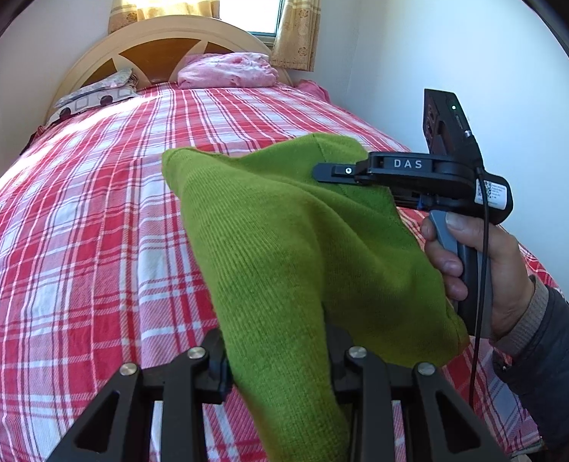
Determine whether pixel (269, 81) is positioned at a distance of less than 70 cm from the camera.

No

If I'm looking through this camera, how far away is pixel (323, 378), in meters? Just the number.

0.066

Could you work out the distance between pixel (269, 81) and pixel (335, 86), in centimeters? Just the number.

96.0

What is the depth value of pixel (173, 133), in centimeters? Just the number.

45.7

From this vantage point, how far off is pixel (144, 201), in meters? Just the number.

0.266

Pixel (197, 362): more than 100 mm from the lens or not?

No

